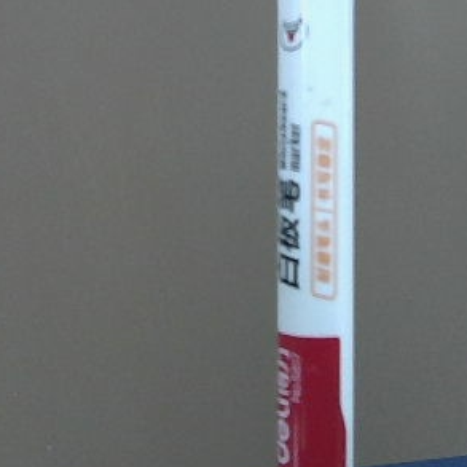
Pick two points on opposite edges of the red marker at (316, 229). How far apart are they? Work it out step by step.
Physical size: about 1.3 cm
Edges: (278, 229), (353, 229)
Apparent size = 353 - 278 = 75 px
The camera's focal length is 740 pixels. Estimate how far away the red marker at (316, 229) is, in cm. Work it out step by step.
Distance from the camera = focal length * physical size / apparent size = 740 * 1.3 / 75 = 12.8 cm
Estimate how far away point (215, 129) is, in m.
0.38
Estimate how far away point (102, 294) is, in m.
0.37
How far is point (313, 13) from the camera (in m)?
0.13
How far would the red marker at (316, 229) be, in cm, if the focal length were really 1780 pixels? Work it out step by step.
Distance from the camera = focal length * physical size / apparent size = 1780 * 1.3 / 75 = 30.9 cm
